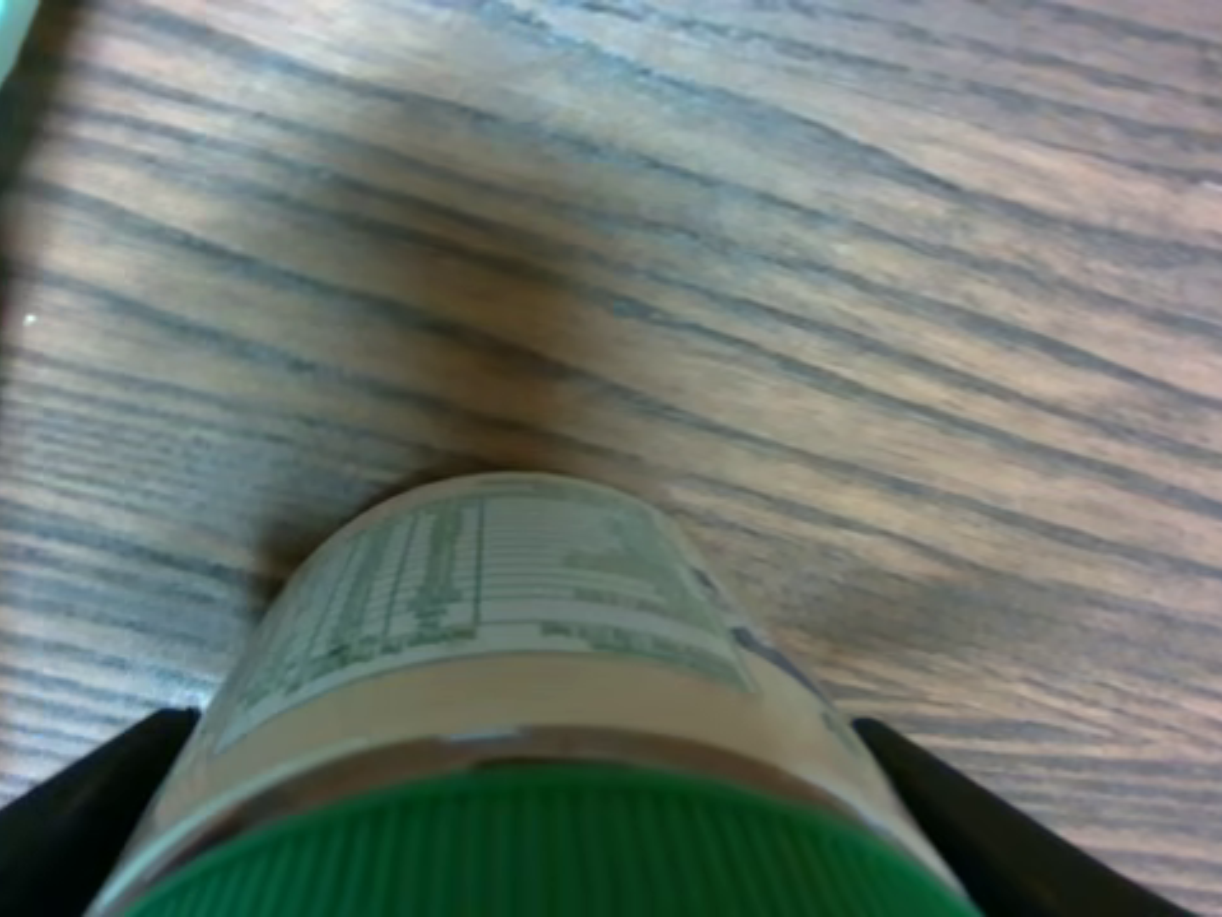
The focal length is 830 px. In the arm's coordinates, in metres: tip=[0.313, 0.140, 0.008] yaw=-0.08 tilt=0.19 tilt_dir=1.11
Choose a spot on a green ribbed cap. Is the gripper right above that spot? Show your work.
Green ribbed cap: at (619, 841)
Spot straight below the gripper: (515, 684)
Offset right in the picture ≈ 0.004 m
Offset up in the picture ≈ 0.019 m, ignoring height (the point only appears below the landing spot because of the viewpoint)
Picture right, in the arm's axes = (cos(yaw), sin(yaw)) = (cos(-0.08), sin(-0.08)) = (0.997, -0.080)
Picture up, in the arm's axes = (-sin(yaw), cos(yaw)) = (0.080, 0.997)
Move = offset right × picture right + offset up × picture up = 0.004 × (0.997, -0.080) + 0.019 × (0.080, 0.997) = (0.006, 0.019) m
Target = tip + move = (0.313, 0.140) + (0.006, 0.019) = (0.319, 0.159) m
Length of the move = √(0.006² + 0.019²) = 0.01992 m
Lined up (within 0.02 m)? 0.01992 < 0.02, so yes
